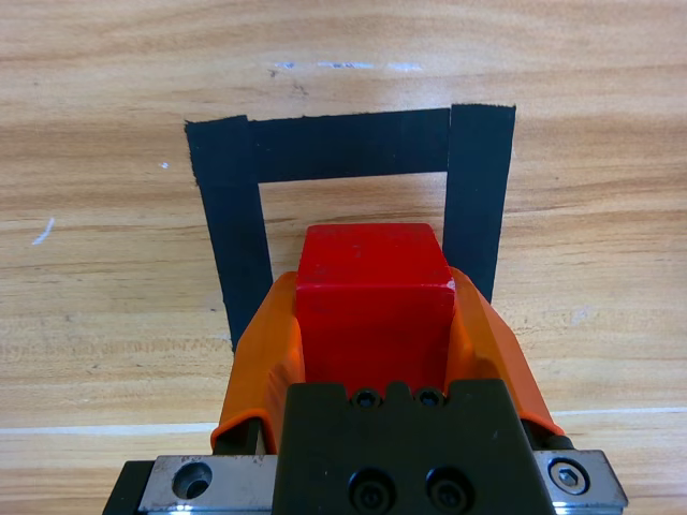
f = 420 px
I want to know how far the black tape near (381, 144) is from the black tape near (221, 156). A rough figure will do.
2 inches
